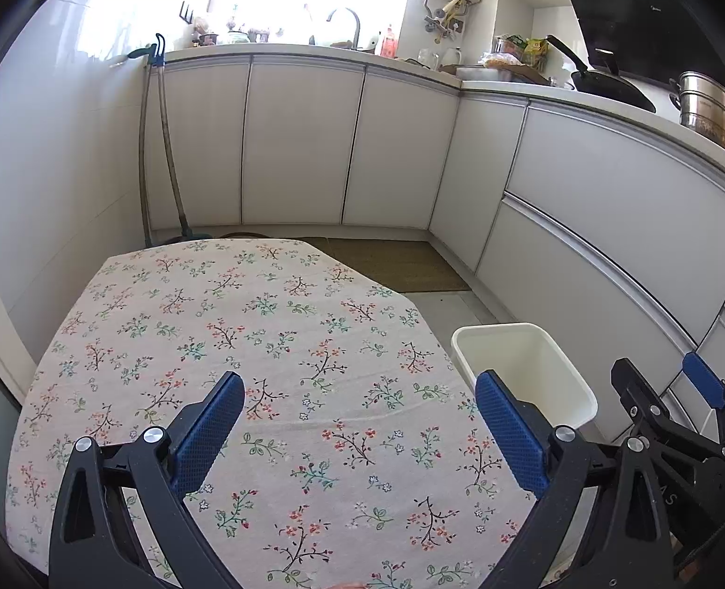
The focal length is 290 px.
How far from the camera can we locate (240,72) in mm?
687

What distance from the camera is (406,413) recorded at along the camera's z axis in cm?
30.0

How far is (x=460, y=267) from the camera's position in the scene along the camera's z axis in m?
1.12

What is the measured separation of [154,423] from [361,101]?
1.07 metres

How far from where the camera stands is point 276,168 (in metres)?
0.94

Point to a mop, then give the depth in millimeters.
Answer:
[168, 144], 611 millimeters

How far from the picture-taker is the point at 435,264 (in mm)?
1179

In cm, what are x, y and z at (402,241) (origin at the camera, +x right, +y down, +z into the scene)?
(18.0, -24.0, 129.6)

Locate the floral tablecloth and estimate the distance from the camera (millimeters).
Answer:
(269, 327), 376 millimeters

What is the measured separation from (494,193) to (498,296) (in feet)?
1.12

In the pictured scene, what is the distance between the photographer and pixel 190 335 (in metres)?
0.33

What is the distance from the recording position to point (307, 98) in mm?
814

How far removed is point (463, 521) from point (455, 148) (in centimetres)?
117.9

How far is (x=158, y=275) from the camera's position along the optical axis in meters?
0.41

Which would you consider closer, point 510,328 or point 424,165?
point 510,328

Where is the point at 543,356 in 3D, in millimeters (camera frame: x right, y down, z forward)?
(337, 115, 455)

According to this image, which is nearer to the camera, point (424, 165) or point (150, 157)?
point (150, 157)

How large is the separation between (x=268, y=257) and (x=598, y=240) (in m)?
0.73

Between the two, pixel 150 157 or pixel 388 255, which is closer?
pixel 150 157
